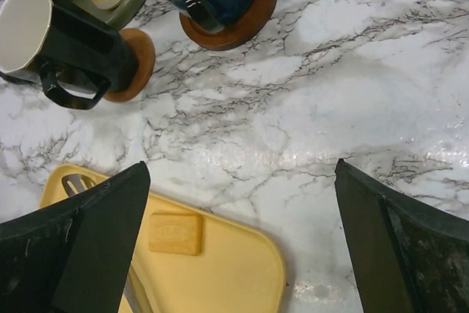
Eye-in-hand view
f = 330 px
At which pixel can you see a round brown coaster, and how far away, in m? Write "N/A" for anything that's not in the picture.
=> (252, 6), 0.31 m
